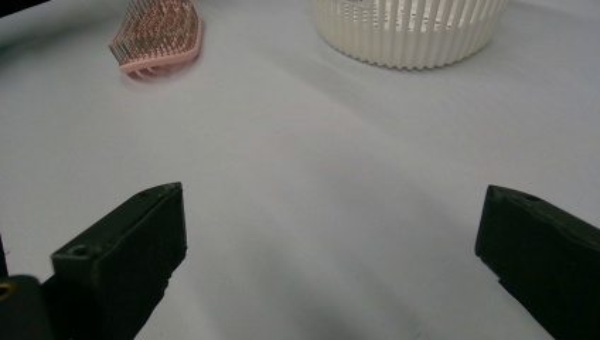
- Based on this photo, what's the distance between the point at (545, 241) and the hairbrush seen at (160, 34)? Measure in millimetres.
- That's roughly 317 mm.
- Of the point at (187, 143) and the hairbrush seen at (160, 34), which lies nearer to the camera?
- The point at (187, 143), I think.
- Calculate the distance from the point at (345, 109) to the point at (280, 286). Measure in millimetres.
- 121 mm
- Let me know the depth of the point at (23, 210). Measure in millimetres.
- I'd say 193 mm.
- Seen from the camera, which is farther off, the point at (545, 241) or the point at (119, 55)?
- I'd go with the point at (119, 55).
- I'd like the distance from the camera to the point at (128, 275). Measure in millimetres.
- About 64 mm from the camera.
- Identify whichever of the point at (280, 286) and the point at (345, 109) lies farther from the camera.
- the point at (345, 109)
